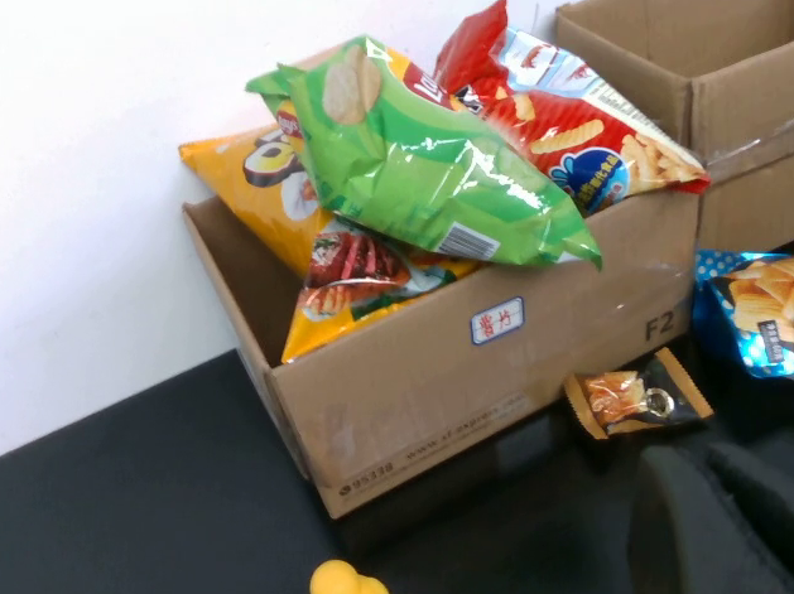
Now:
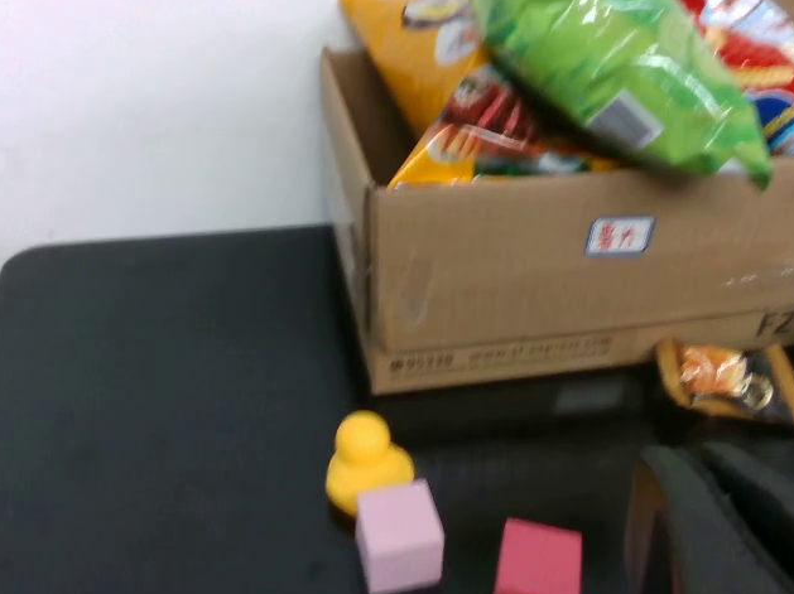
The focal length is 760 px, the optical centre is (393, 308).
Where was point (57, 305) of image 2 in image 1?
[14, 526]
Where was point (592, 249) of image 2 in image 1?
[479, 338]
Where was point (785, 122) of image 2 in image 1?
[608, 172]
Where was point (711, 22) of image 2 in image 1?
[518, 88]
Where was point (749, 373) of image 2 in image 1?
[648, 388]
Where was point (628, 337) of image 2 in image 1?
[537, 387]
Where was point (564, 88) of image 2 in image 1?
[405, 232]
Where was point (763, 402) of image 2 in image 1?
[667, 410]
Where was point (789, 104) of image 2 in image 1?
[604, 158]
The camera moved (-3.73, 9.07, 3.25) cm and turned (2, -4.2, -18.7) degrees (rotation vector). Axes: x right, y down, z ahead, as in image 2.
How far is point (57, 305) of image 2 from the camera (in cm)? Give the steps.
In image 1: (14, 526)
Lens distortion: small
Corrected for the turn = (14, 526) rotated by (-2, 4.2, 18.7) degrees = (26, 425)
Disparity in y = 425 − 305 = 120 px
Pixels from centre = 425 − 308 = 117 px
Depth = (focal length × move down − pixels from centre × move ahead) ÷ disparity = (760 × 9.07 − 117 × 3.25) ÷ 120 = (6893.2 − 380.25) ÷ 120 = 6512.95 ÷ 120 = 54.3 cm
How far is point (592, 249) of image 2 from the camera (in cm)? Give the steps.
In image 1: (479, 338)
Lens distortion: small
Corrected for the turn = (479, 338) rotated by (-2, 4.2, 18.7) degrees = (517, 400)
Disparity in y = 400 − 249 = 151 px
Pixels from centre = 400 − 308 = 92 px
Depth = (focal length × move down − pixels from centre × move ahead) ÷ disparity = (760 × 9.07 − 92 × 3.25) ÷ 151 = (6893.2 − 299) ÷ 151 = 6594.2 ÷ 151 = 43.7 cm
